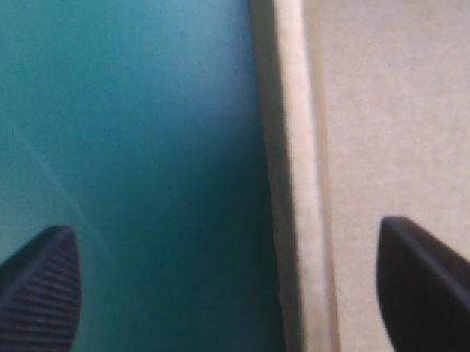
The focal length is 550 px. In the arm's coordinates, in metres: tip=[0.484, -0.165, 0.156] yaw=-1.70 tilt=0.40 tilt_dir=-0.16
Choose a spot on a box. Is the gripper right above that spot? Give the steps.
Box: at (415, 2)
Spot straight below the gripper: (226, 214)
Error right in the picture ≈ 0.066 m
Error up in the picture ≈ 0.070 m
Picture right, in the arm's axes = (cos(yaw), sin(yaw)) = (cos(-1.70), sin(-1.70)) = (-0.129, -0.992)
Picture up, in the arm's axes = (-sin(yaw), cos(yaw)) = (0.992, -0.129)
Move = error right × picture right + error up × picture up = 0.066 × (-0.129, -0.992) + 0.070 × (0.992, -0.129) = (0.061, -0.075) m
Target = tip + move = (0.484, -0.165) + (0.061, -0.075) = (0.545, -0.240) m
Distance to move = √(0.061² + (-0.075)²) = 0.097 m
Lined up (within 0.02 m)? 0.097 ≥ 0.02, so no
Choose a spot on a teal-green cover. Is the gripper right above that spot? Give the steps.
Teal-green cover: at (65, 80)
Spot straight below the gripper: (226, 214)
Error right in the picture ≈ -0.055 m
Error up in the picture ≈ 0.049 m
Picture right, in the arm's axes = (cos(yaw), sin(yaw)) = (cos(-1.70), sin(-1.70)) = (-0.129, -0.992)
Picture up, in the arm's axes = (-sin(yaw), cos(yaw)) = (0.992, -0.129)
Move = error right × picture right + error up × picture up = -0.055 × (-0.129, -0.992) + 0.049 × (0.992, -0.129) = (0.056, 0.048) m
Target = tip + move = (0.484, -0.165) + (0.056, 0.048) = (0.540, -0.117) m
Distance to move = √(0.056² + 0.048²) = 0.074 m
Lined up (within 0.02 m)? 0.074 ≥ 0.02, so no
